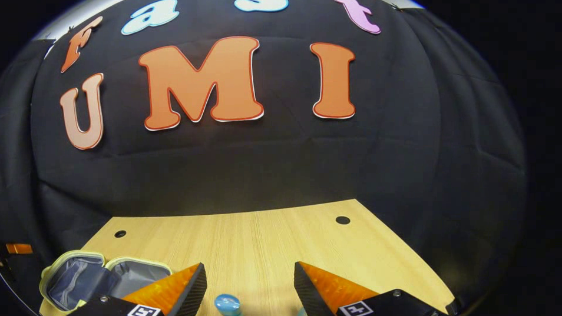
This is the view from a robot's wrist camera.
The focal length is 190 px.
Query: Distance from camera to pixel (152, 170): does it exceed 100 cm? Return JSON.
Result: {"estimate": false}
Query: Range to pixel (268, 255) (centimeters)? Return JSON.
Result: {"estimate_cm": 45.8}
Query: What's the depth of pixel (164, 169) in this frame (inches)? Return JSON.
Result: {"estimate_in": 21.5}
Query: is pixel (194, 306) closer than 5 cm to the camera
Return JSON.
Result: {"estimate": false}
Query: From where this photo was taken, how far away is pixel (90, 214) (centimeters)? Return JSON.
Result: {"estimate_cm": 49.0}
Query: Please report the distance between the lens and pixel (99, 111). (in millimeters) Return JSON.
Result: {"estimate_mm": 390}
